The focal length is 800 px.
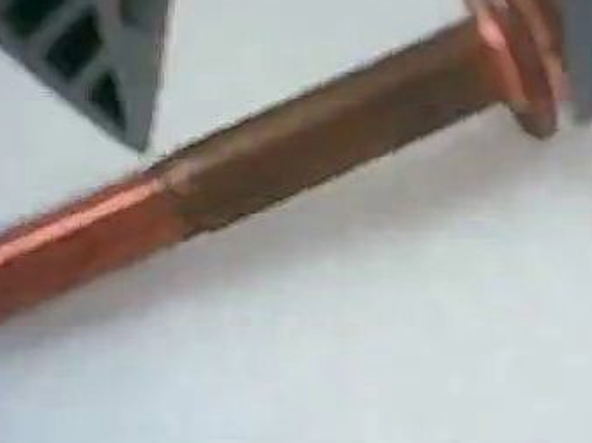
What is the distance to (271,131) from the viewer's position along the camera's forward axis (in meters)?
0.15

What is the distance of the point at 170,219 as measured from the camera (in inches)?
6.51

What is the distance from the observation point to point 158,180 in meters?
0.16

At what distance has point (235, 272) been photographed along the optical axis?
19.8 cm

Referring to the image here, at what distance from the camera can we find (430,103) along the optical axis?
15.2 centimetres

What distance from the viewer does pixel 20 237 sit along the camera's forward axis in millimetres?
170

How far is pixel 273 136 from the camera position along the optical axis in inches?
6.12

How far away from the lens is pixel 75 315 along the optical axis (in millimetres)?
203

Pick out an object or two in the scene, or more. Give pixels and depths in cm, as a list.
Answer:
- long copper flanged bolt (274, 156): 15.7 cm
